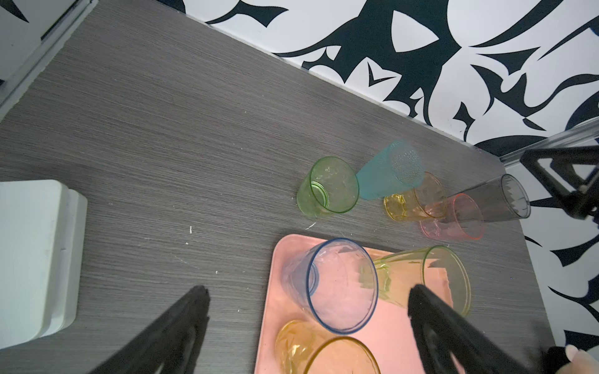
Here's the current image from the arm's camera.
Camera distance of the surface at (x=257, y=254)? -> Approximately 12.7 in.
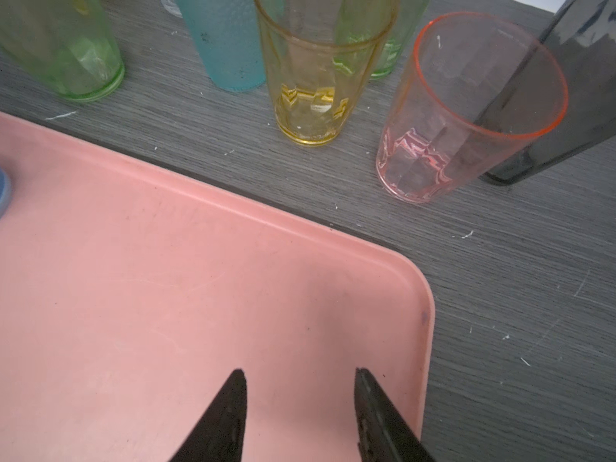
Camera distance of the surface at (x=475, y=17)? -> Approximately 5.9 in.
